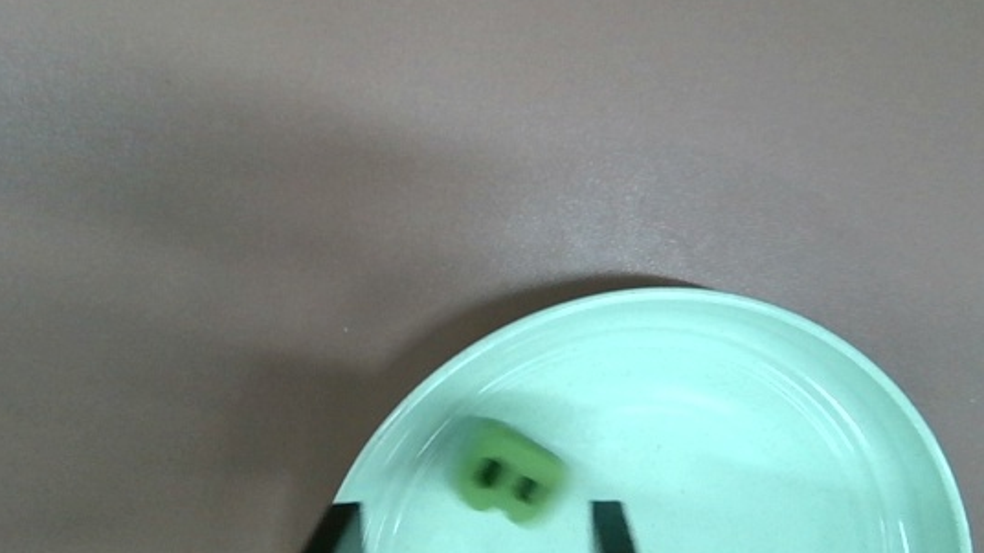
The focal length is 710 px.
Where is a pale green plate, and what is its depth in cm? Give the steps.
Location: (771, 467)
Endpoints: (362, 501), (959, 501)
Apparent size = 959 - 362 = 597 px
Actual size ≈ 17.6 cm
Depth = focal length * actual size / apparent size = 710 * 17.6 / 597 = 20.9 cm
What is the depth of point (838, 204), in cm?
22.3
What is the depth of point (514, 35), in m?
0.208
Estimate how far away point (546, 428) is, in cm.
21.2
